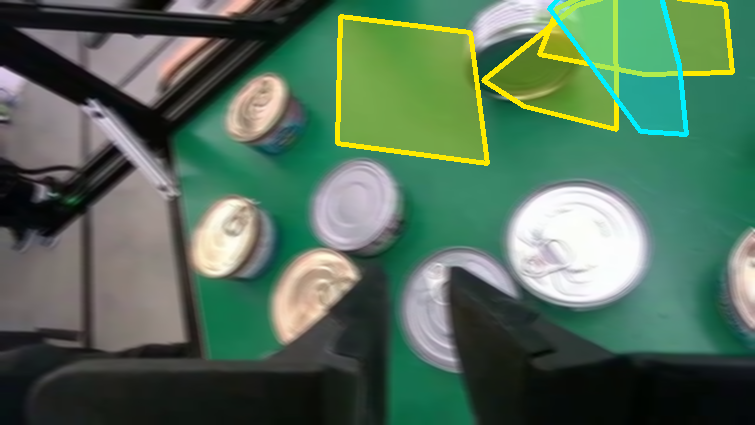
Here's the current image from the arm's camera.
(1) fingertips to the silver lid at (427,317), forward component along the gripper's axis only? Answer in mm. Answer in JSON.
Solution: {"answer_mm": 137}
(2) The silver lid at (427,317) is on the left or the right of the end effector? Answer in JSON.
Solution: {"answer": "right"}
